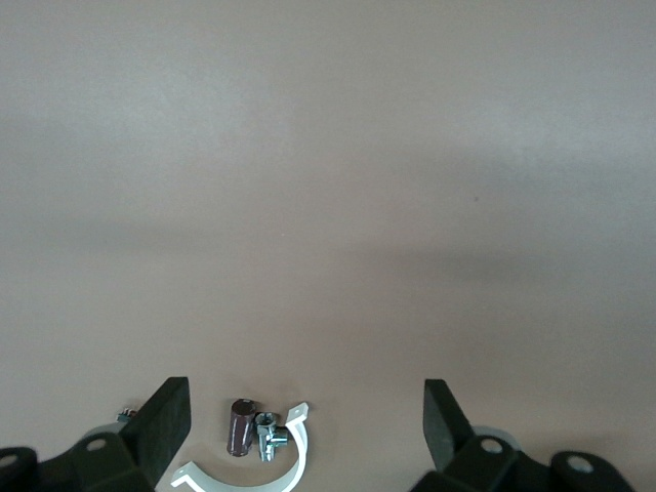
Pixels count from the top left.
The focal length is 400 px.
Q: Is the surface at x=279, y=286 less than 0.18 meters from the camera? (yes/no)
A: no
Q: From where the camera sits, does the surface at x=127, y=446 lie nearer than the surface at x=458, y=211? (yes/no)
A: yes
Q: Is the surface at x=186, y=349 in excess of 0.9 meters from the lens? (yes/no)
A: no
